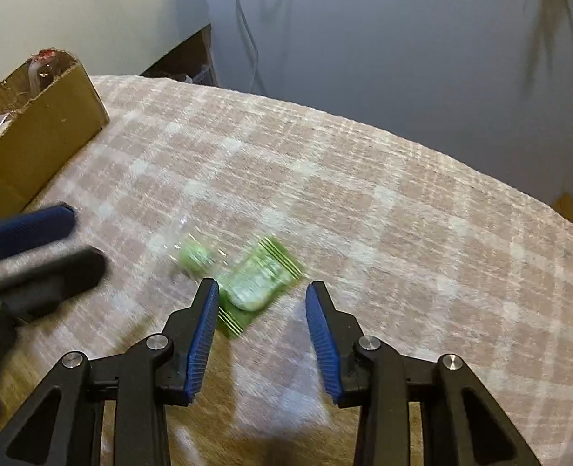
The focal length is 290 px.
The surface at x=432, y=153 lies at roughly 0.17 m from the camera.
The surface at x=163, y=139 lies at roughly 0.18 m from the camera.
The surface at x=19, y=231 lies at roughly 0.08 m from the camera.
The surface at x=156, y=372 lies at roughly 0.07 m from the camera.
